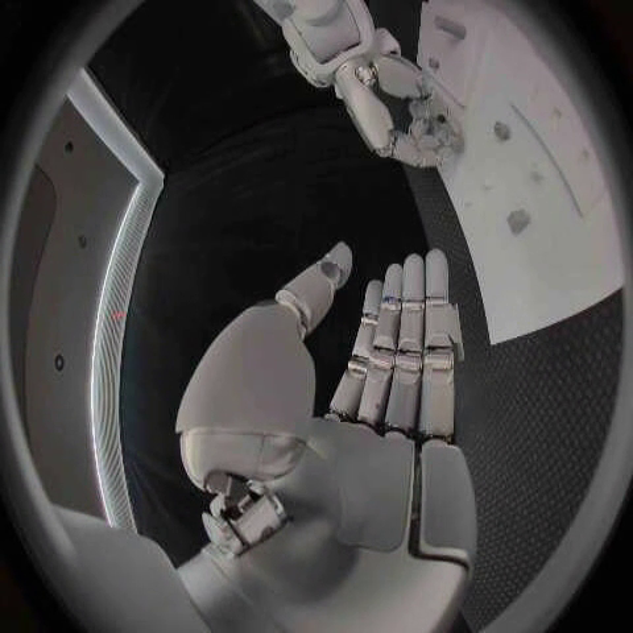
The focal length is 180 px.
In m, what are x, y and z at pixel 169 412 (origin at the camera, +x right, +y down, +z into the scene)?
(-0.765, 0.384, 0.687)

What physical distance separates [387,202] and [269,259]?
0.58 meters

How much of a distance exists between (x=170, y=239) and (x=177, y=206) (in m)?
0.29

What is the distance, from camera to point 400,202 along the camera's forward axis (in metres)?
0.73

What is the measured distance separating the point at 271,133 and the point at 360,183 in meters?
0.83

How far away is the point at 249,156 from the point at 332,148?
588 mm

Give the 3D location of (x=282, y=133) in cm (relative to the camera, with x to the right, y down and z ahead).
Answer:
(-26.0, -104.1, 101.2)

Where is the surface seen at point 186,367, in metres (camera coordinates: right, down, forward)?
(-0.641, 0.190, 0.724)

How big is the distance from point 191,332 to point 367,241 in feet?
2.95

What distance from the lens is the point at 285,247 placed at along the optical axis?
779mm

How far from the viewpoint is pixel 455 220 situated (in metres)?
0.23

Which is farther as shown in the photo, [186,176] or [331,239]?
[186,176]

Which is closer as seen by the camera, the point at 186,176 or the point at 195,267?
the point at 195,267

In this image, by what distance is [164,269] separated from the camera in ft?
3.10

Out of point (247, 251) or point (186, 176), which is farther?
point (186, 176)

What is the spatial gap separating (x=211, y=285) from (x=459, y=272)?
37.99 inches

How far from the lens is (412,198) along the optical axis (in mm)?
714

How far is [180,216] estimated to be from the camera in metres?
1.04

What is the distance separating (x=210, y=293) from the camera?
80.7 cm

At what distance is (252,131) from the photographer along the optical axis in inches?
43.77

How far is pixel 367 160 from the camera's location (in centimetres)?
81.9
